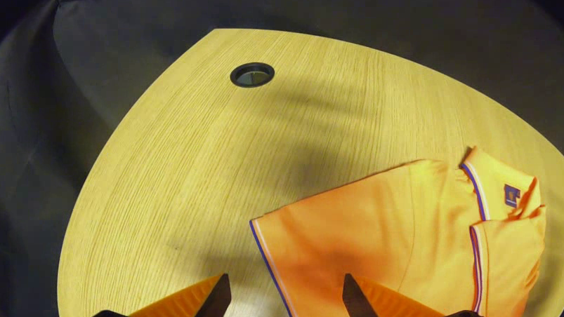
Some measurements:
The wooden table at pixel [175, 160] lies at roughly 209 millimeters from the camera.
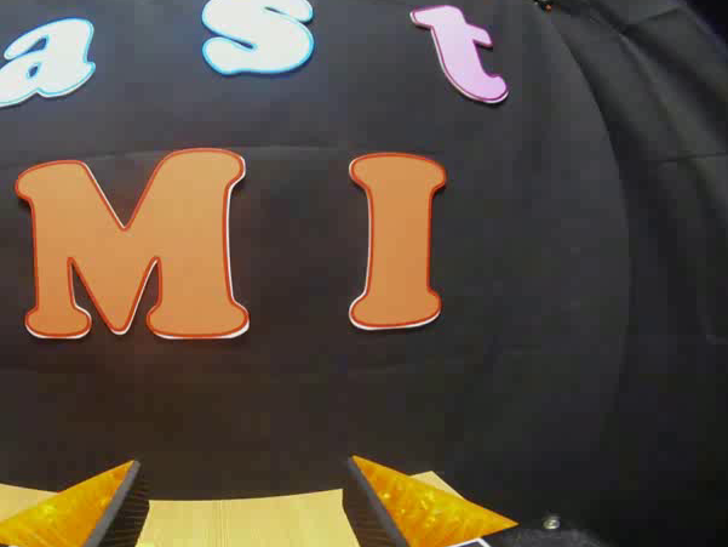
Pixel [262, 106] lies at roughly 598 millimeters from the camera.
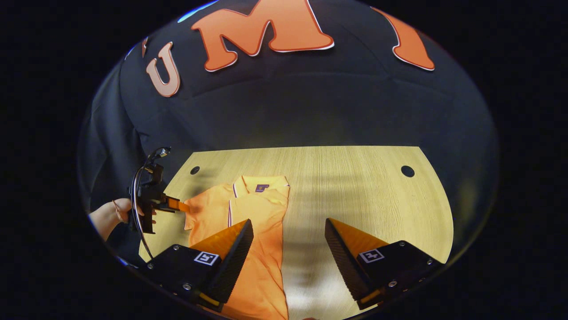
The table at pixel [376, 195] lies at roughly 332 millimeters from the camera.
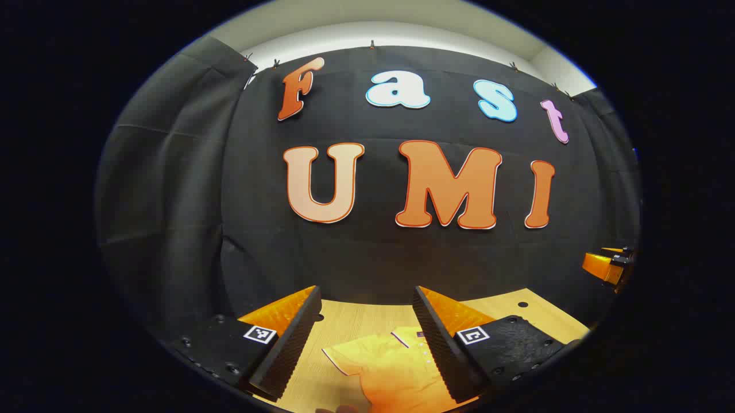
The wooden table at pixel [344, 321] lies at roughly 558 millimeters from the camera.
